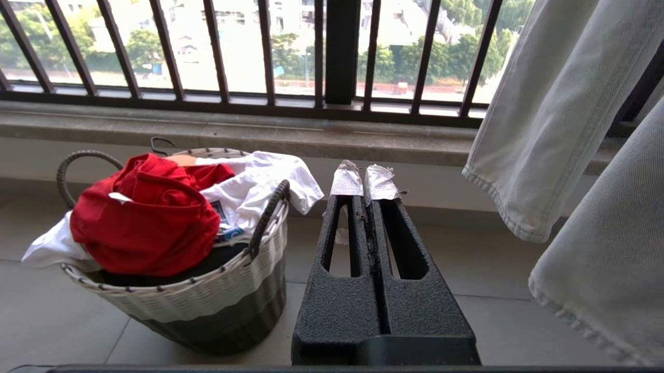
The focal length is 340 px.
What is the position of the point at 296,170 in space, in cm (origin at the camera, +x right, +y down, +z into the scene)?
(-7.3, -3.3, 66.4)

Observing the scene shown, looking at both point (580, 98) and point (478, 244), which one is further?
point (478, 244)

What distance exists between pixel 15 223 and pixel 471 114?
1386 mm

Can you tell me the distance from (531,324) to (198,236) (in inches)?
31.49

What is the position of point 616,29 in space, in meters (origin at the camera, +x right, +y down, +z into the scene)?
(0.258, -0.145, 0.309)

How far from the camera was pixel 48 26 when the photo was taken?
2.928 ft

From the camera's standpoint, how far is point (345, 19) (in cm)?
81.5

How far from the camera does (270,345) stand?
77.6cm

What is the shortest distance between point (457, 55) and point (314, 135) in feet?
1.382

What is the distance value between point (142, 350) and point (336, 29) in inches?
34.48

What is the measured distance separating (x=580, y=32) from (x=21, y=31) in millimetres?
1219

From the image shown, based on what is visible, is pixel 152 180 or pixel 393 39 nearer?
pixel 152 180

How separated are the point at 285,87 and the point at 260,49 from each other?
0.120 metres

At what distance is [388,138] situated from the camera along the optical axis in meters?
0.925

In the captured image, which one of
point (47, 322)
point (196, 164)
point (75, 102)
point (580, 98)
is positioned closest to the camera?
point (580, 98)

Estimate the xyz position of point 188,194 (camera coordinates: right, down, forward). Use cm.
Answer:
(-23.6, 1.0, 54.9)

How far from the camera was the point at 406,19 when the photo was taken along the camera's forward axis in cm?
80.9

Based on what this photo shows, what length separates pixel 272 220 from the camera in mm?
579

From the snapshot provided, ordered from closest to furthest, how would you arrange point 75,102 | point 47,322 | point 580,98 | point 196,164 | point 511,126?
point 580,98 → point 511,126 → point 196,164 → point 47,322 → point 75,102

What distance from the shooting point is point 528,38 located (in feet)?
1.377

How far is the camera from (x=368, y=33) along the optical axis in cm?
84.9

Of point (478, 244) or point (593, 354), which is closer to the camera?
point (593, 354)

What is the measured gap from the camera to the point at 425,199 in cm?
100.5
